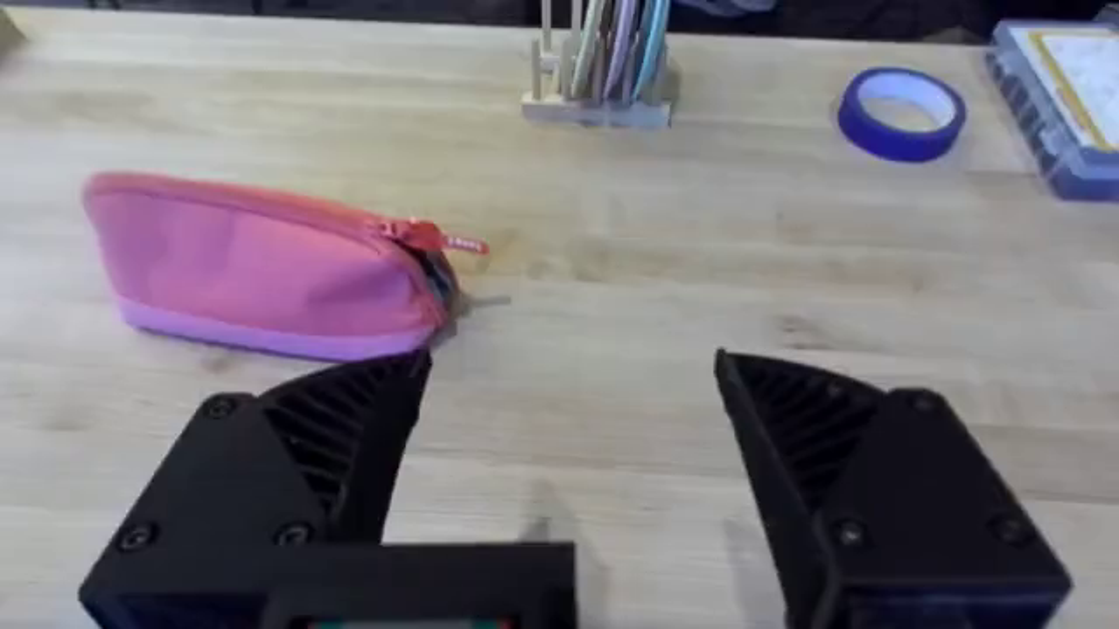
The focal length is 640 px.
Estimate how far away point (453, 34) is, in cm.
62.9
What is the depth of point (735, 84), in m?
0.58
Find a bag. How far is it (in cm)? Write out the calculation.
Pixel: (263, 271)
Edge pixels: (99, 242), (454, 302)
Apparent span = sqrt((454 - 99)^2 + (302 - 242)^2) = 360 px
True span: about 22.3 cm
Depth = focal length * true span / apparent span = 640 * 22.3 / 360 = 39.6 cm
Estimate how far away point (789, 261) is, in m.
0.47
